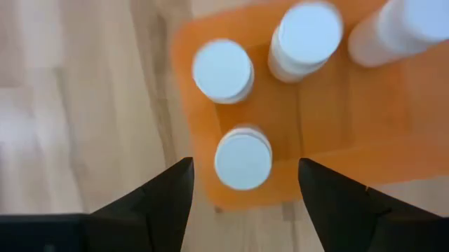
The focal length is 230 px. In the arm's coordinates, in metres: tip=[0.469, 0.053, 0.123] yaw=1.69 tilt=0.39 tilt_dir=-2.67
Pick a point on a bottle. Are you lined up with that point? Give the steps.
Bottle: pixel (243, 155)
Spot straight below the gripper: (250, 159)
Gap right in the picture ≈ -0.005 m
Gap up in the picture ≈ 0.003 m
Picture right, in the arm's axes = (cos(yaw), sin(yaw)) = (cos(1.69), sin(1.69)) = (-0.119, 0.993)
Picture up, in the arm's axes = (-sin(yaw), cos(yaw)) = (-0.993, -0.119)
Move = gap right × picture right + gap up × picture up = -0.005 × (-0.119, 0.993) + 0.003 × (-0.993, -0.119) = (-0.002, -0.005) m
New position = tip + move = (0.469, 0.053) + (-0.002, -0.005) = (0.467, 0.048) m
Distance to move = √((-0.002)² + (-0.005)²) = 0.005 m
Lined up (within 0.02 m)? 0.005 < 0.02, so yes
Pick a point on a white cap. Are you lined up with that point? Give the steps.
White cap: pixel (222, 70)
Spot straight below the gripper: (250, 159)
Gap right in the picture ≈ -0.017 m
Gap up in the picture ≈ 0.055 m
Picture right, in the arm's axes = (cos(yaw), sin(yaw)) = (cos(1.69), sin(1.69)) = (-0.119, 0.993)
Picture up, in the arm's axes = (-sin(yaw), cos(yaw)) = (-0.993, -0.119)
Move = gap right × picture right + gap up × picture up = -0.017 × (-0.119, 0.993) + 0.055 × (-0.993, -0.119) = (-0.053, -0.023) m
New position = tip + move = (0.469, 0.053) + (-0.053, -0.023) = (0.416, 0.030) m
Distance to move = √((-0.053)² + (-0.023)²) = 0.058 m
Lined up (within 0.02 m)? 0.058 ≥ 0.02, so no
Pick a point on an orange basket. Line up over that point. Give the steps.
Orange basket: pixel (359, 119)
Spot straight below the gripper: (250, 159)
Gap right in the picture ≈ 0.094 m
Gap up in the picture ≈ 0.028 m
Picture right, in the arm's axes = (cos(yaw), sin(yaw)) = (cos(1.69), sin(1.69)) = (-0.119, 0.993)
Picture up, in the arm's axes = (-sin(yaw), cos(yaw)) = (-0.993, -0.119)
Move = gap right × picture right + gap up × picture up = 0.094 × (-0.119, 0.993) + 0.028 × (-0.993, -0.119) = (-0.039, 0.090) m
New position = tip + move = (0.469, 0.053) + (-0.039, 0.090) = (0.430, 0.143) m
Distance to move = √((-0.039)² + 0.090²) = 0.098 m
Lined up to begin with (within 0.02 m)? 0.098 ≥ 0.02, so no
